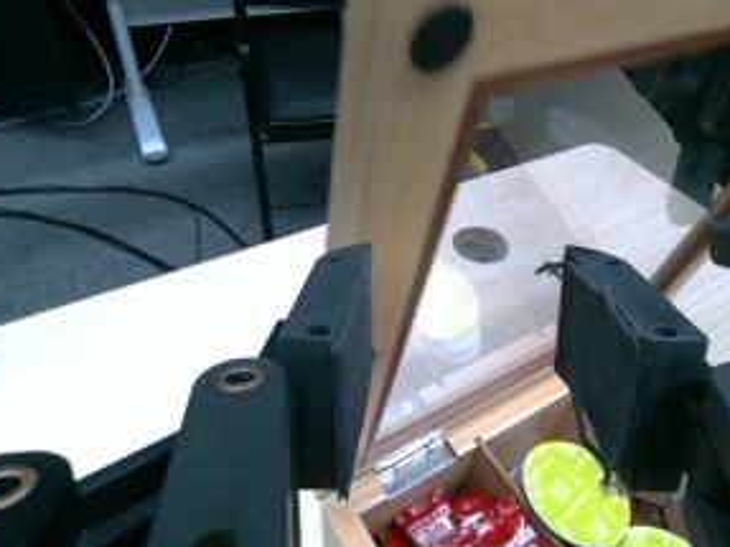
how far is it point (44,125) to point (543,545)
Use centimeters. Digits only.
=> 198.4
How far off is point (309,131) from whoever took this picture? Use centimeters. Digits only.
=> 111.7
What's the 3D distance point (309,131) to point (255,426)? Use centimeters. Digits only.
=> 110.0
Distance, point (250,169) to point (716,319)? Use centimeters. Digits only.
=> 144.7
Depth comparison between point (716,319) and point (250,169): which is farther?
=> point (250,169)
How far away from the viewer does point (543,545) sit? Use centimeters. Digits only.
=> 23.3
Which of these two is further from the camera: point (255,426), point (153,342)?
=> point (153,342)
